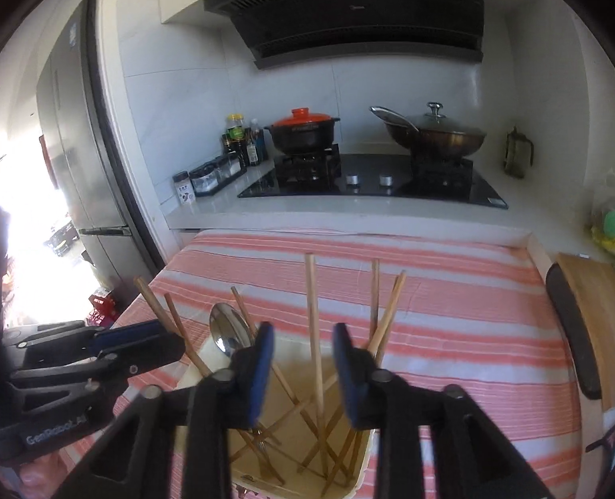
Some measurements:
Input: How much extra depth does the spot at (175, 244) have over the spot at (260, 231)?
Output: 15.6 centimeters
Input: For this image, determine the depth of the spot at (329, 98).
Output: 88.3 centimeters
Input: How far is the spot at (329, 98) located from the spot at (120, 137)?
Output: 79.2 centimeters
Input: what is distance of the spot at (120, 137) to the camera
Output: 50.0 centimeters
